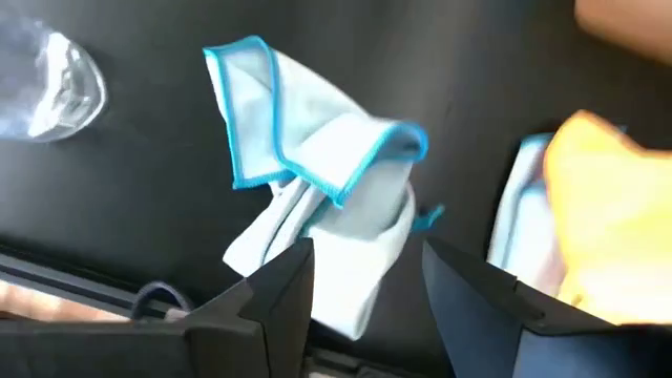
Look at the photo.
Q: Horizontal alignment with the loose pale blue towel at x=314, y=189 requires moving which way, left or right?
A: Relative to the gripper, the loose pale blue towel at x=314, y=189 is on the left.
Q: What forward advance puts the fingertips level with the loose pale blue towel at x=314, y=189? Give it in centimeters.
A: The axial distance from the jaws to the loose pale blue towel at x=314, y=189 is 9.9 cm.
